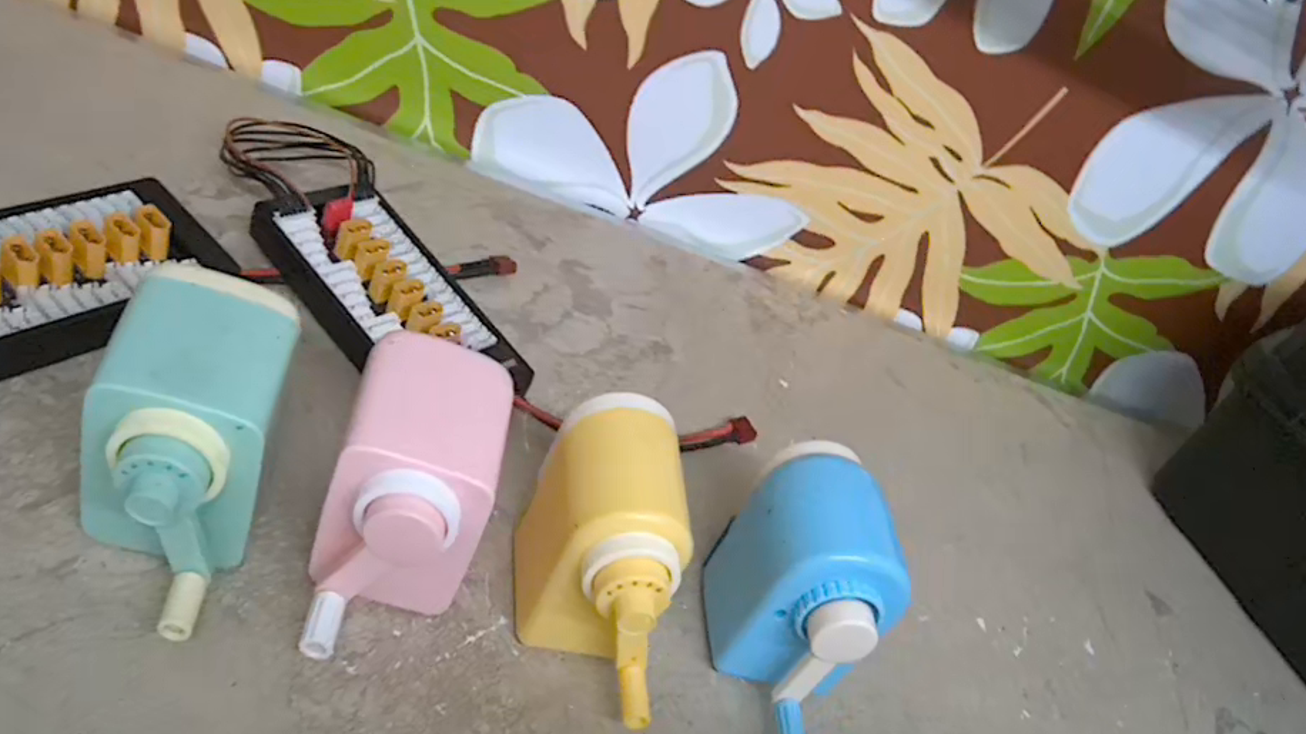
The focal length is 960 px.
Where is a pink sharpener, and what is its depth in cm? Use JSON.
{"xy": [432, 408], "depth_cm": 32.8}
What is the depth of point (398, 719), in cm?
33.8
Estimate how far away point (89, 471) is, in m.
0.31
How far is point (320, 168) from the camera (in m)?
0.51
